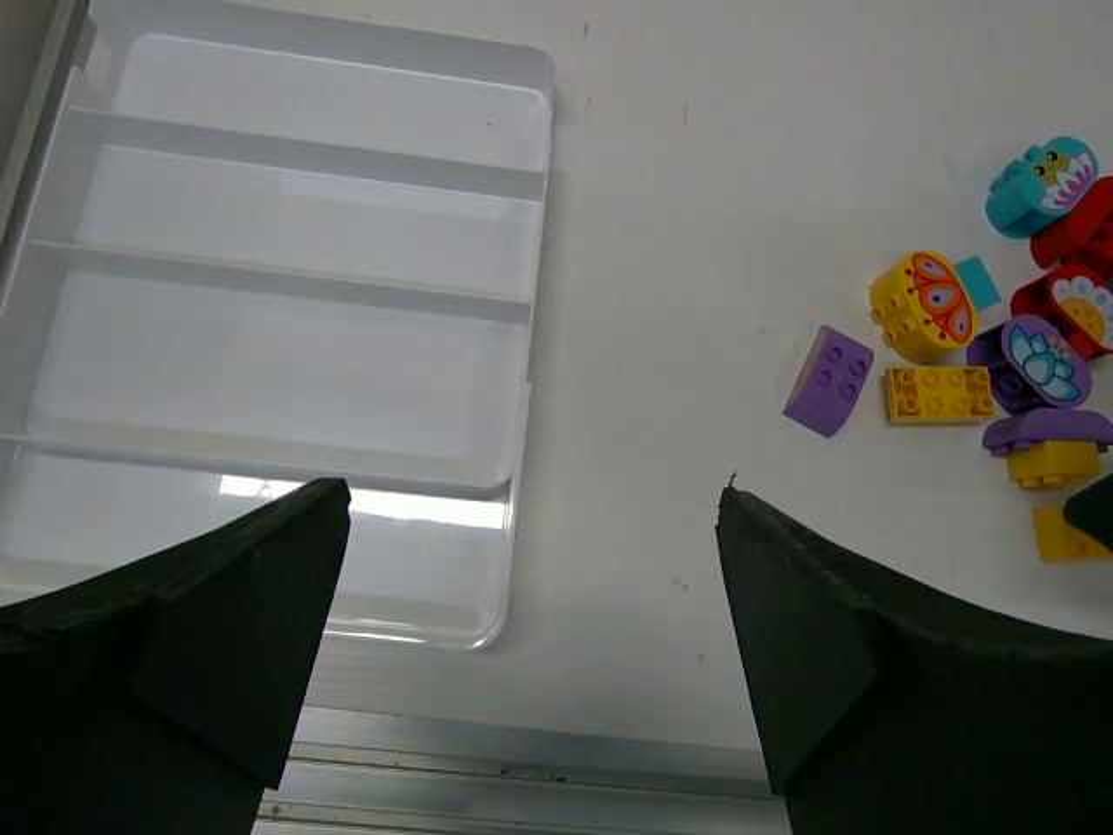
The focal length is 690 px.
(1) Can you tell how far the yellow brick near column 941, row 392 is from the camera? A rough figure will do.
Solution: around 16 in
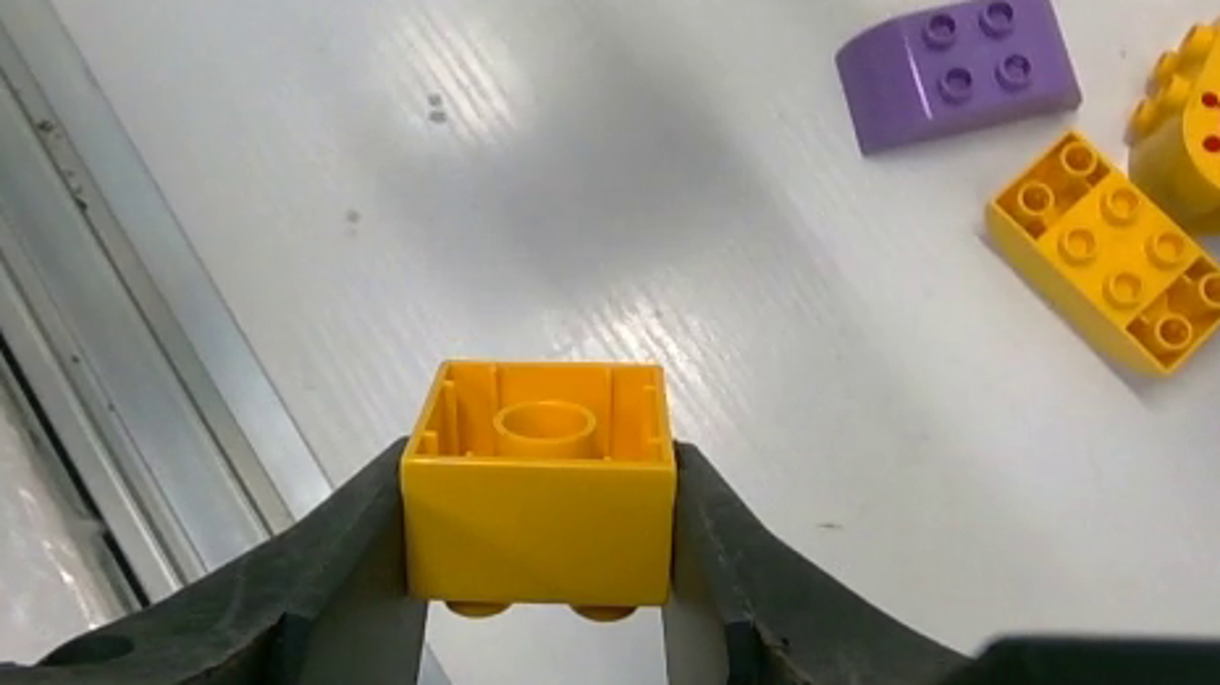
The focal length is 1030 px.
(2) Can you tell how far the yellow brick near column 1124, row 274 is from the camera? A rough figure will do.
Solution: around 10 in
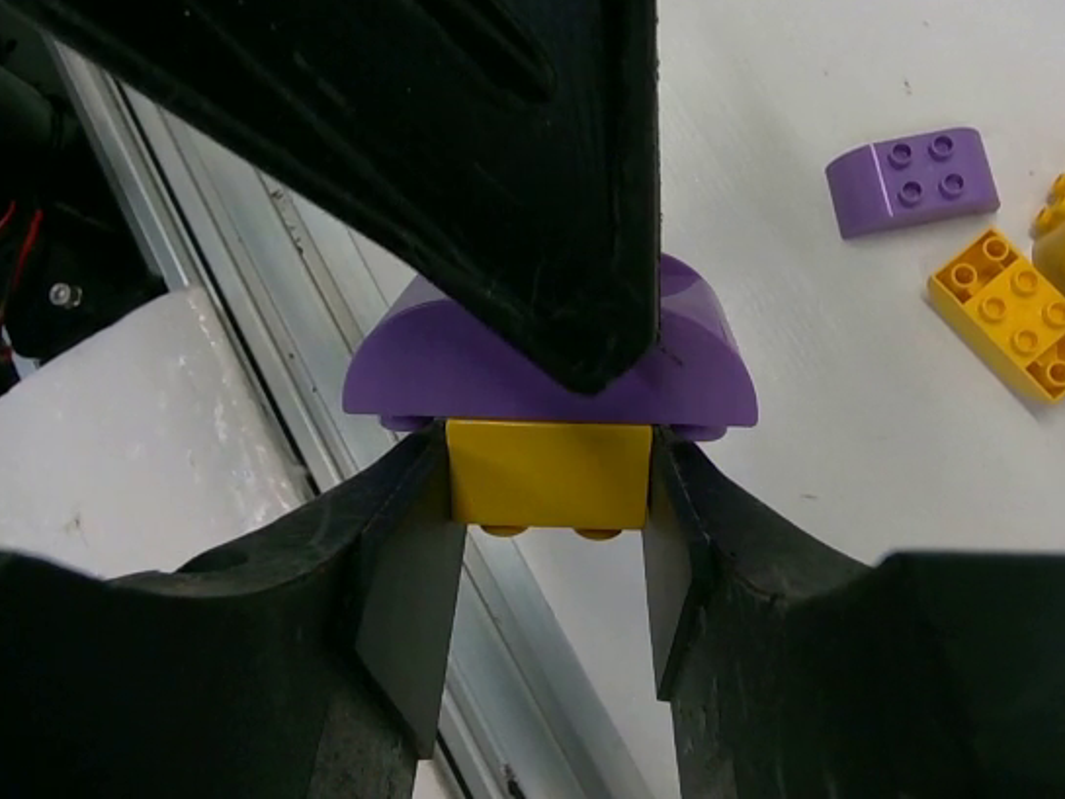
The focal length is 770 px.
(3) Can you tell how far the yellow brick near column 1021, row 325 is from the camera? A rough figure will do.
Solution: around 11 in
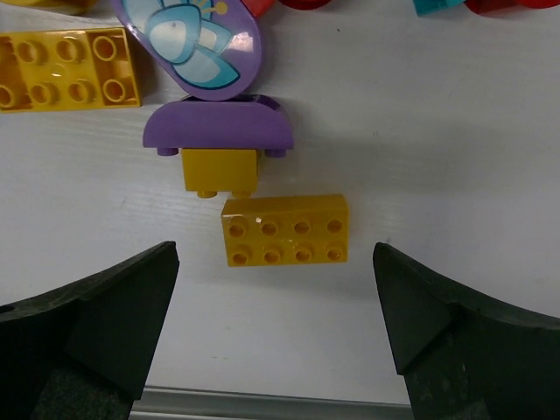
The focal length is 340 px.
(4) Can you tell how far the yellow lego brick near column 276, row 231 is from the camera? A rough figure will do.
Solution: around 7 in
